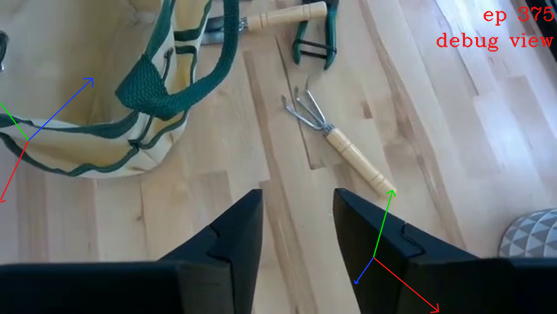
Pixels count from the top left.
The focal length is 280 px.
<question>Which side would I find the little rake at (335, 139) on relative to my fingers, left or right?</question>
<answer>Right</answer>
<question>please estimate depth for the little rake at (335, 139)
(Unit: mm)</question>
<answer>About 306 millimeters</answer>
